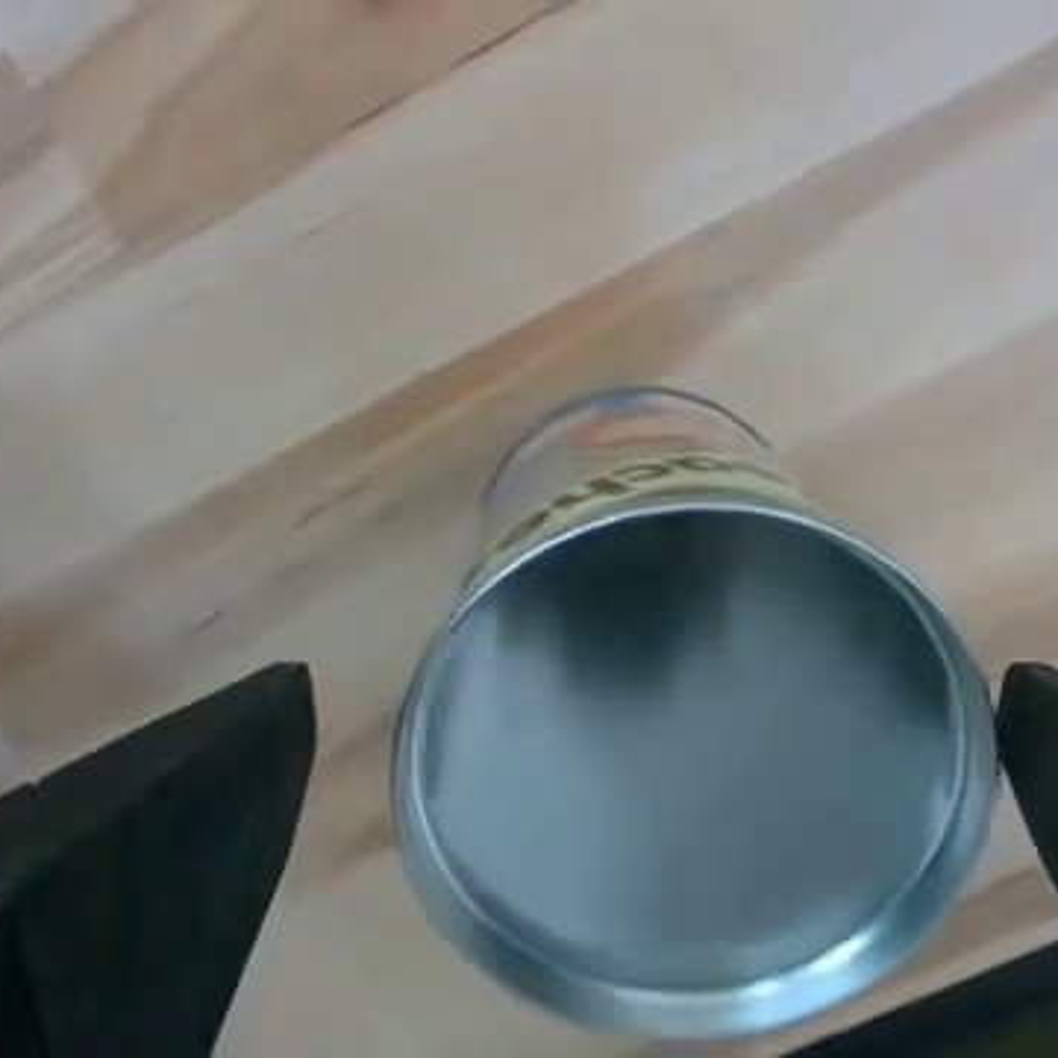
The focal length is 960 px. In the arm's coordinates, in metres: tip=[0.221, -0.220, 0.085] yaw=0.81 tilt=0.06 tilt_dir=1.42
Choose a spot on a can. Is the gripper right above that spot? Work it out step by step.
Can: at (692, 750)
Where the gripper would land: (663, 703)
Gap right in the image ≈ 0.003 m
Gap up in the image ≈ -0.005 m
Image right, in the arm's axes = (cos(yaw), sin(yaw)) = (cos(0.81), sin(0.81)) = (0.689, 0.724)
Image up, in the arm's axes = (-sin(yaw), cos(yaw)) = (-0.724, 0.689)
Move = gap right × image right + gap up × image up = 0.003 × (0.689, 0.724) + (-0.005) × (-0.724, 0.689) = (0.006, -0.001) m
Target = tip + move = (0.221, -0.220) + (0.006, -0.001) = (0.227, -0.221) m
Distance to move = √(0.006² + (-0.001)²) = 0.006 m
Lined up (within 0.02 m)? 0.006 < 0.02, so yes
